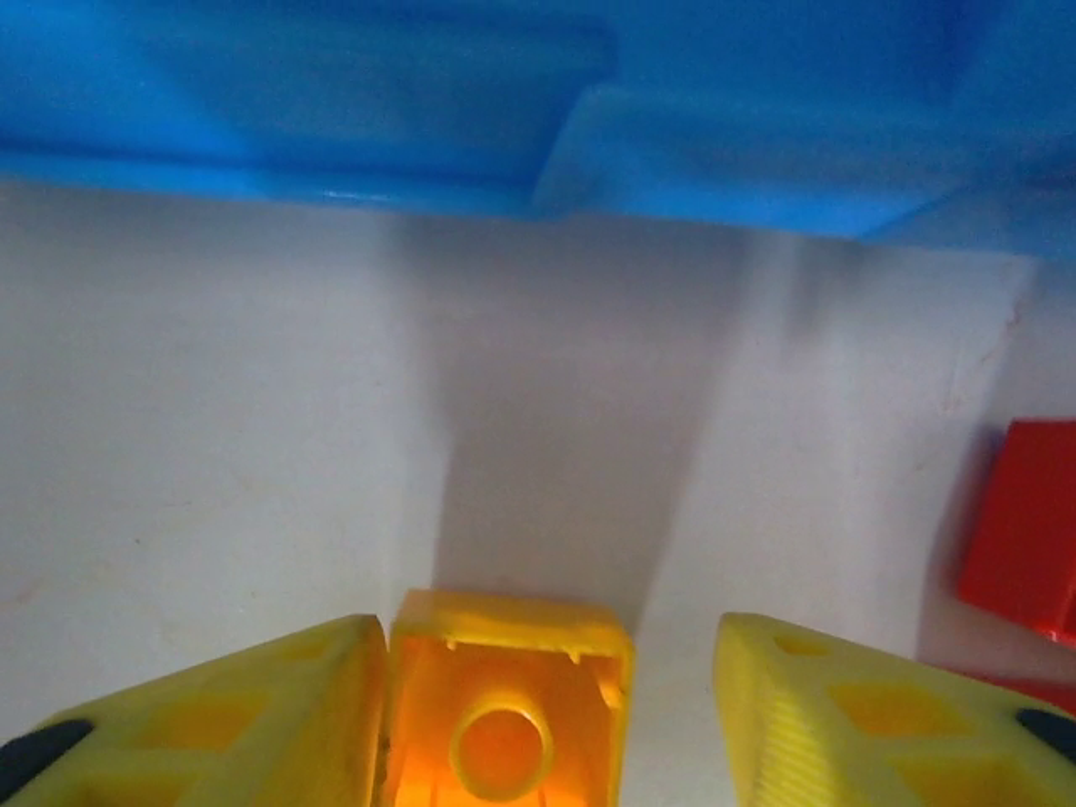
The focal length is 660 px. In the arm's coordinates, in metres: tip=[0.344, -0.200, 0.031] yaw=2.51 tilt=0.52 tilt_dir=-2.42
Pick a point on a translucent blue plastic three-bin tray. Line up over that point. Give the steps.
Translucent blue plastic three-bin tray: at (865, 118)
Going straight down, the gripper lands at: (550, 648)
Error right in the picture: about 0.020 m
Error up in the picture: about 0.056 m
Picture right, in the arm's axes = (cos(yaw), sin(yaw)) = (cos(2.51), sin(2.51)) = (-0.807, 0.590)
Picture up, in the arm's axes = (-sin(yaw), cos(yaw)) = (-0.590, -0.807)
Move = error right * picture right + error up * picture up = 0.020 * (-0.807, 0.590) + 0.056 * (-0.590, -0.807) = (-0.049, -0.033) m
Target = tip + move = (0.344, -0.200) + (-0.049, -0.033) = (0.295, -0.233) m
Length of the move = sqrt((-0.049)^2 + (-0.033)^2) = 0.059 m
Lined up before moving (within 0.02 m)? 0.059 >= 0.02, so no
